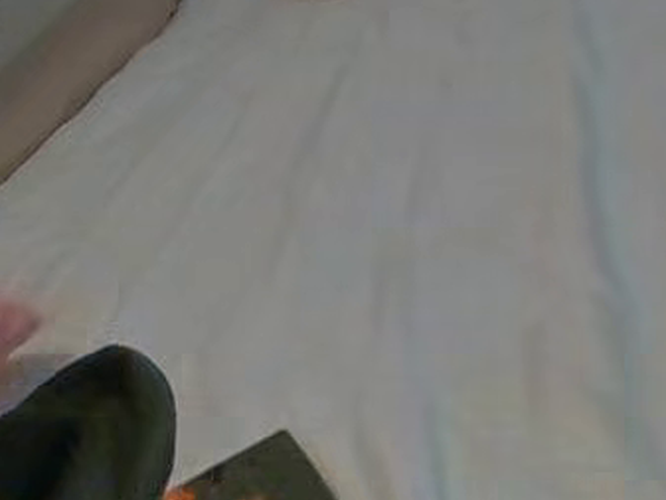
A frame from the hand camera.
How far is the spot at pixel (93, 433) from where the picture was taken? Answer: 3.0 inches
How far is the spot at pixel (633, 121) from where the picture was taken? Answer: 18.9 inches
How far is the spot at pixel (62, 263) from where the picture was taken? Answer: 21.4 inches
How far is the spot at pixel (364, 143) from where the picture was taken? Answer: 22.2 inches
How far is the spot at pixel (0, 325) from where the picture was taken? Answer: 15.5 inches
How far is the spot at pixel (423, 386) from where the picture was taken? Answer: 13.3 inches
